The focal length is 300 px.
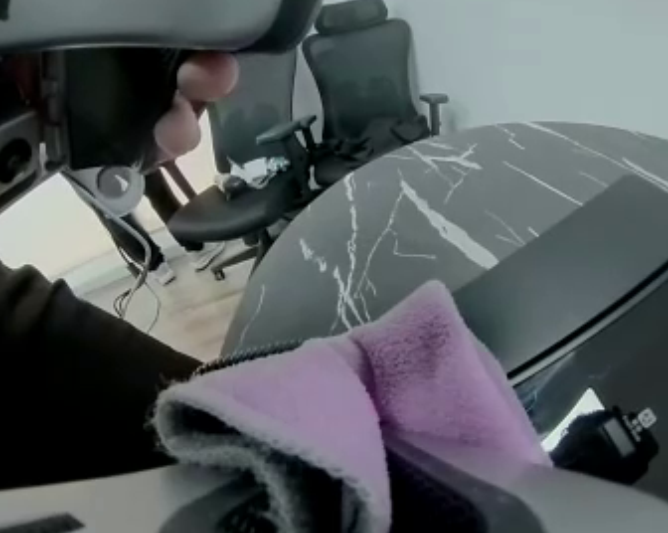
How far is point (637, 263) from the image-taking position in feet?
0.26

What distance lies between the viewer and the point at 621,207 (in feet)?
0.31

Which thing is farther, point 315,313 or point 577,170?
point 577,170

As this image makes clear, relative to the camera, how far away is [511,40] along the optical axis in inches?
27.09

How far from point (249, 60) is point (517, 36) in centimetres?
103.4

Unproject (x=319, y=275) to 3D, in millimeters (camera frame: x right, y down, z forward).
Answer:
(-13, 7, 253)

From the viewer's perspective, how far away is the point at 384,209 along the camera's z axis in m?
0.31

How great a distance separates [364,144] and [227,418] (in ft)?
4.25

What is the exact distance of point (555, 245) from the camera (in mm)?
107

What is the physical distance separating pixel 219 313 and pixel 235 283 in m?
0.18

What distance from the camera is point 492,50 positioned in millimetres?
786

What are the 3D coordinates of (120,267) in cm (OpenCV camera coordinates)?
(-146.4, -1.0, 185.2)

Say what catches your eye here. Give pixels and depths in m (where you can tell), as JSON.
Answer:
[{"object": "cloth", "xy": [380, 386], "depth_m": 0.108}, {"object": "phone", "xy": [667, 323]}]

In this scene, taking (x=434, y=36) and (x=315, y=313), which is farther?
(x=434, y=36)

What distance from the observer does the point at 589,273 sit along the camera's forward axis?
9.2cm

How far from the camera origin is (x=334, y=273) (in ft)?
0.82

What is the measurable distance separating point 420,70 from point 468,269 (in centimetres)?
143.5

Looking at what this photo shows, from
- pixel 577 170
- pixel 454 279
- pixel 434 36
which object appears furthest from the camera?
pixel 434 36
